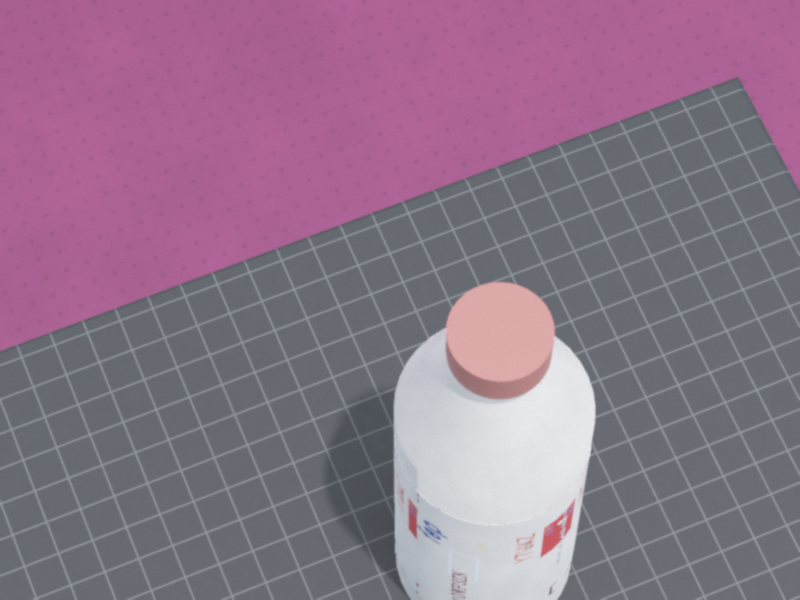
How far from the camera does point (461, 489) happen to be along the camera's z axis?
0.774 m

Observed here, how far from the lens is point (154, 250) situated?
5.455ft

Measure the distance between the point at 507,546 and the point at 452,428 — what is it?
6.4 centimetres

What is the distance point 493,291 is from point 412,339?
0.197 m

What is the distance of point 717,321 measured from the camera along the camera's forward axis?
0.940 m

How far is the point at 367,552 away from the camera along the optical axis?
2.968 ft

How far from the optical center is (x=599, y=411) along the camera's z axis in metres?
0.926

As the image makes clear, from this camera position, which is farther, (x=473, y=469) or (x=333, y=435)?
(x=333, y=435)

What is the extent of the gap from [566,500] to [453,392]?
6.7 centimetres

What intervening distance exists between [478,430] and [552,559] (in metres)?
0.101

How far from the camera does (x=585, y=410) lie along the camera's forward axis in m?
0.780

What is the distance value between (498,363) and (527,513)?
0.072m

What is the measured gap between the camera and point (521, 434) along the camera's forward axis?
0.759m

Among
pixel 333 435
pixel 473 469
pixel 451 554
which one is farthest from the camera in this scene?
pixel 333 435

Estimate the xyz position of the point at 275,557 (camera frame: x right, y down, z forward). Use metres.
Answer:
(-0.042, 0.087, 0.904)

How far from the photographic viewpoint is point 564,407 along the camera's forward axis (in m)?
0.767

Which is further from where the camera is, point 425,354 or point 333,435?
point 333,435

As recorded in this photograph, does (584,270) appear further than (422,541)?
Yes

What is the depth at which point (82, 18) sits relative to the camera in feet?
5.684

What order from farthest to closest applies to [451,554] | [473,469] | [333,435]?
[333,435] > [451,554] > [473,469]

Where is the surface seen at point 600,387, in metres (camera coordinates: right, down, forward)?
(0.070, 0.030, 0.930)

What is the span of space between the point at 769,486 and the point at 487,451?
0.184 m

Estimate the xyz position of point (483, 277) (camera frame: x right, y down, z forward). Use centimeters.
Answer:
(3.0, -0.8, 94.7)
